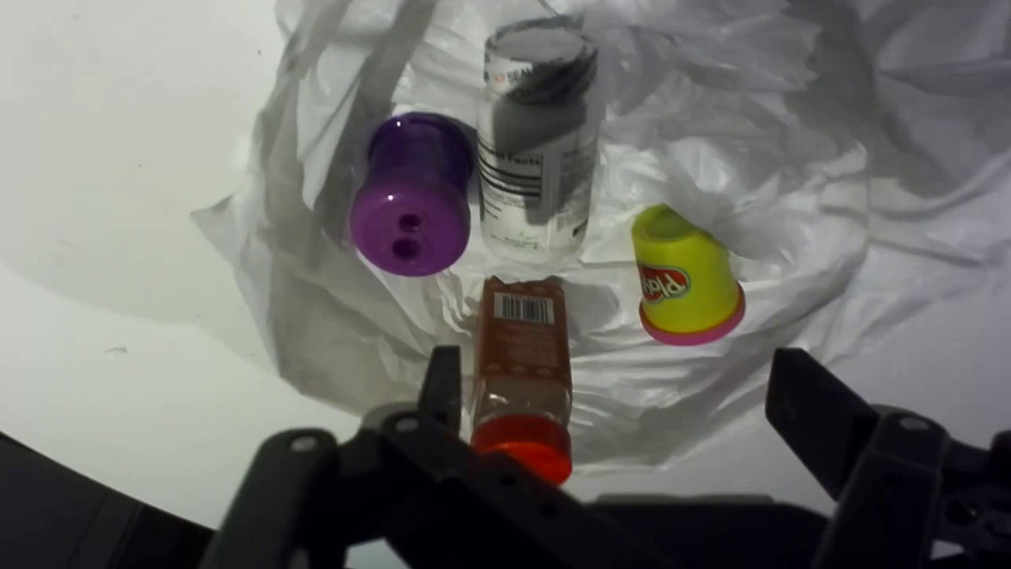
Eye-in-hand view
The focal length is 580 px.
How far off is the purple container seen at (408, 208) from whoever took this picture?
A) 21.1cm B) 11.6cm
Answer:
A
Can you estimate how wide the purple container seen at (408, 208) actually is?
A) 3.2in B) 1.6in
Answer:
B
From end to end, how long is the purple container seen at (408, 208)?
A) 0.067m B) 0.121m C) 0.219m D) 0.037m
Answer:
A
